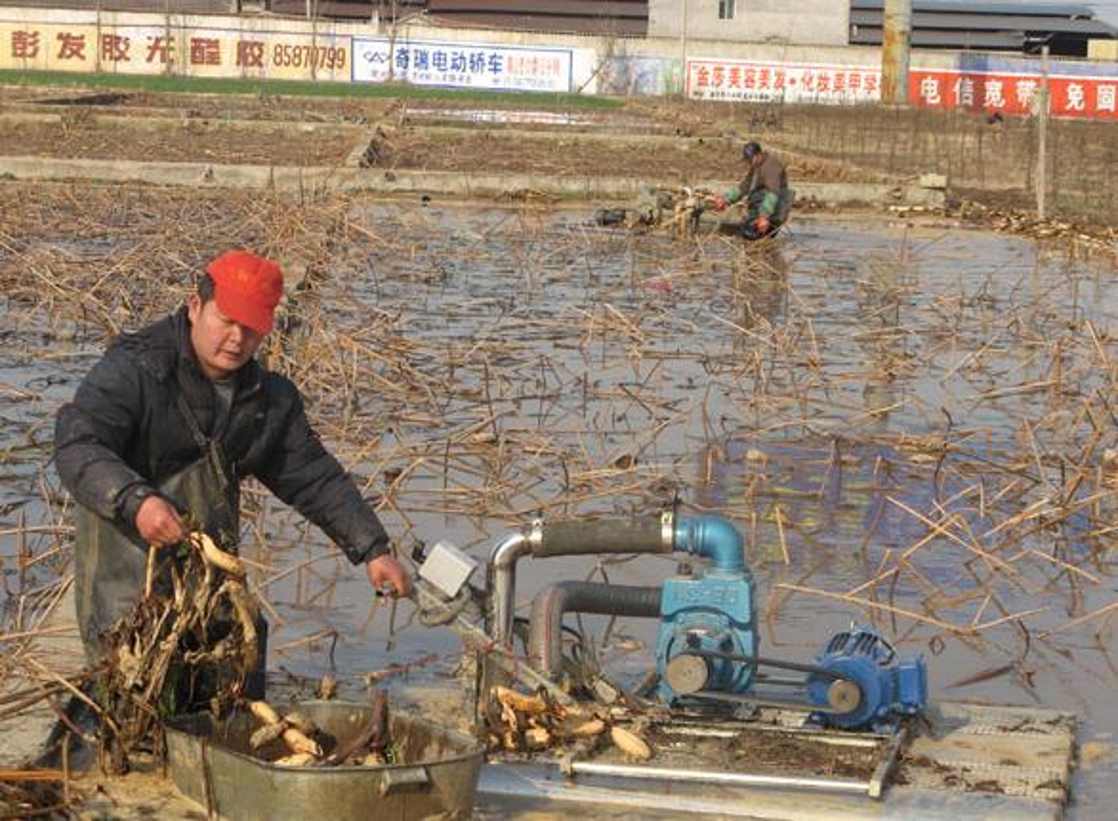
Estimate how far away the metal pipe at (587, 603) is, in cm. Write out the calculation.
Edge pixels: (532, 665), (659, 589)
Actual span ≈ 40.8 cm
Apparent span = √((659 − 532)² + (665 − 589)²) = 148 px
Focal length ≈ 2160 px
Depth = focal length × actual span / apparent span = 2160 × 40.8 / 148 = 595.5 cm
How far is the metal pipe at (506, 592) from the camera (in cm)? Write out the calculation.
Edge pixels: (522, 529), (499, 642)
Actual span ≈ 31.2 cm
Apparent span = √((522 − 499)² + (642 − 529)²) = 115 px
Depth = focal length × actual span / apparent span = 2160 × 31.2 / 115 = 586.0 cm
